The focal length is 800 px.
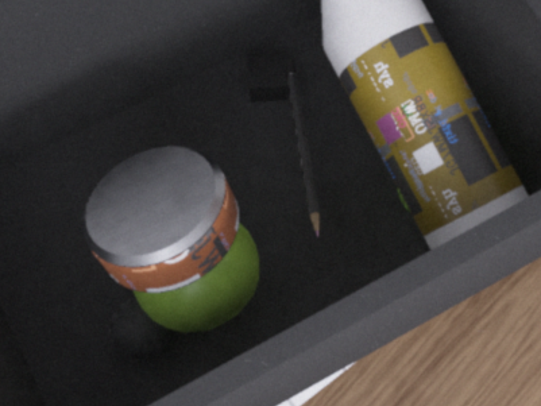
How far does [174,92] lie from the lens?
61.3 cm

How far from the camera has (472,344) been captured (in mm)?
545

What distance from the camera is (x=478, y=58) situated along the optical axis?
522mm

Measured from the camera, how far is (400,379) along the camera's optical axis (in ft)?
1.77

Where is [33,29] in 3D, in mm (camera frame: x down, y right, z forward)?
(-101, -139, 479)

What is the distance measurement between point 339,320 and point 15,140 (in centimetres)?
30.1

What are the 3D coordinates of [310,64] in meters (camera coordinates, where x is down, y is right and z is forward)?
(-0.106, 0.031, 0.618)

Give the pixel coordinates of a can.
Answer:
[161,219]

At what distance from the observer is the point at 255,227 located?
1.886 feet

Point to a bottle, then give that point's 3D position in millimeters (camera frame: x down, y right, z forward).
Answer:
(409, 92), at (-63, 79, 456)

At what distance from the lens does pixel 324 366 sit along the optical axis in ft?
1.55

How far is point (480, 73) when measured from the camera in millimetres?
528

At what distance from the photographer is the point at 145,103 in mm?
611
